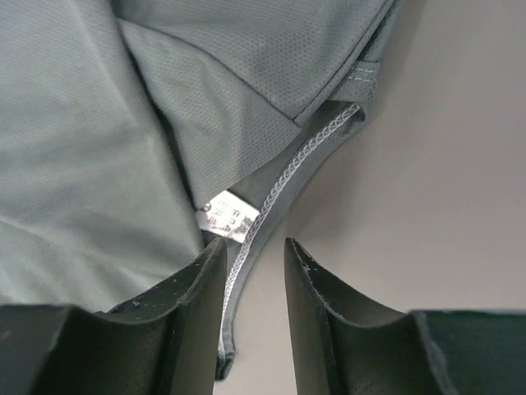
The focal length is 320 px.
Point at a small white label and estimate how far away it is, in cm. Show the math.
Location: (228, 220)
Opposite edges: (205, 204), (249, 229)
Span in the image = √((249 - 205)² + (229 - 204)²) = 51 px
True span ≈ 2.4 cm
Depth = focal length × true span / span in the image = 320 × 2.4 / 51 = 15.1 cm
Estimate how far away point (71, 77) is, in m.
0.127
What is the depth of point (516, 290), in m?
0.154
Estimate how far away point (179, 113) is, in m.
0.129
